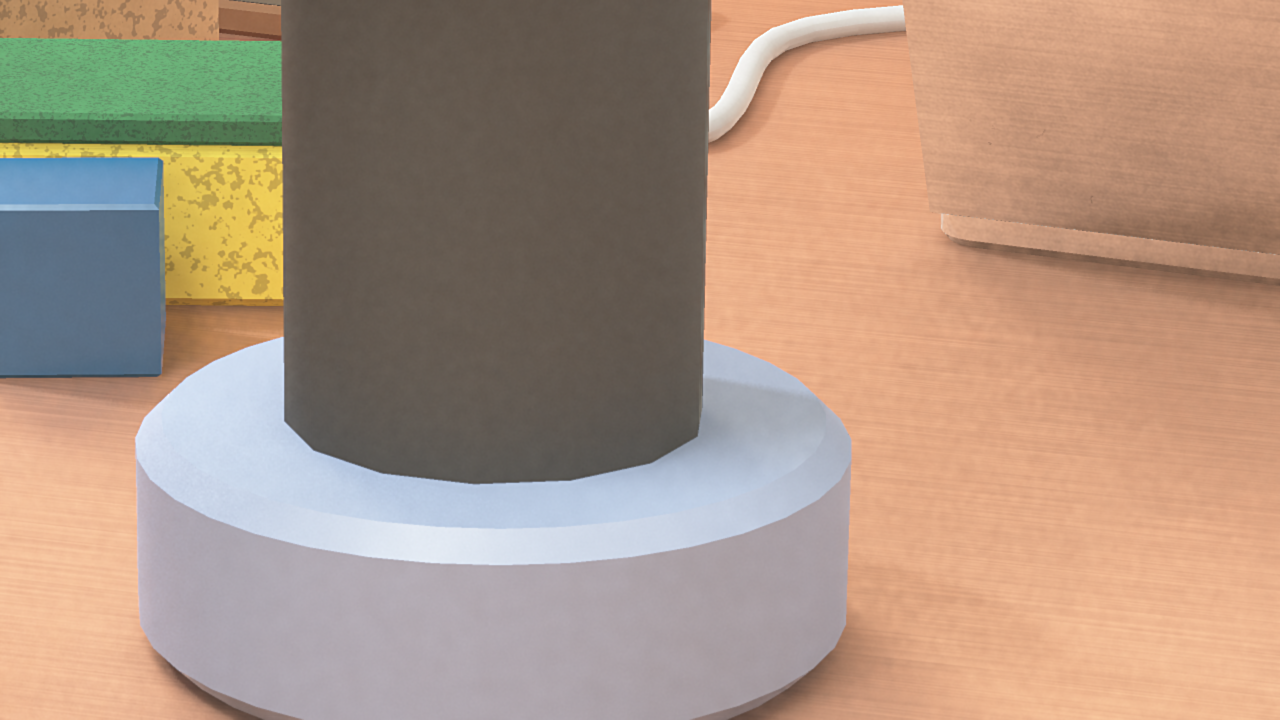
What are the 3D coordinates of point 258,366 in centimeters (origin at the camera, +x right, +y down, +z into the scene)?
(-6.0, 0.1, 71.8)

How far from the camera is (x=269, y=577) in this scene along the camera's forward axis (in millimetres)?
658

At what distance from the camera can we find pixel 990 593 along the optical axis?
0.726 m

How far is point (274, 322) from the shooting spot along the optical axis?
85.5 centimetres

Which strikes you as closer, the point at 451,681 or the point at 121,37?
the point at 451,681

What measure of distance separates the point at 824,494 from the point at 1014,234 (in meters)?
0.235

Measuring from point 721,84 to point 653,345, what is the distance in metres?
0.362

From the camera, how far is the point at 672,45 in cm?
66.1

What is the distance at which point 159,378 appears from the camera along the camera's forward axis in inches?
32.36

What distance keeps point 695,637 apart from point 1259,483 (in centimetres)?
15.4

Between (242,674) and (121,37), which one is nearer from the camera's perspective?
(242,674)

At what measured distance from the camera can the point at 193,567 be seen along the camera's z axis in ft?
2.197

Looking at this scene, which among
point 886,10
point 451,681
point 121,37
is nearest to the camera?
point 451,681

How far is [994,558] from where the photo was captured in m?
0.741

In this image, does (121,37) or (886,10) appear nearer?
(121,37)

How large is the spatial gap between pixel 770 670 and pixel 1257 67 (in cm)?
22.8

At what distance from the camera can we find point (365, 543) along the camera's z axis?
65.0 centimetres

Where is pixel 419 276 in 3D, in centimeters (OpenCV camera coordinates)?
(-3.2, -1.2, 66.0)

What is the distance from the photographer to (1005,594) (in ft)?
2.381

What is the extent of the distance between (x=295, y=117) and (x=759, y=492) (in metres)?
0.088

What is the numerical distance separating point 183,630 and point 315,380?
0.042 metres

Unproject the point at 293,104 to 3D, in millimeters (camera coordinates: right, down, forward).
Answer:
(-51, -38, 672)

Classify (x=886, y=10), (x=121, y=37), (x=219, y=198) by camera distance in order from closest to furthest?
(x=219, y=198) < (x=121, y=37) < (x=886, y=10)
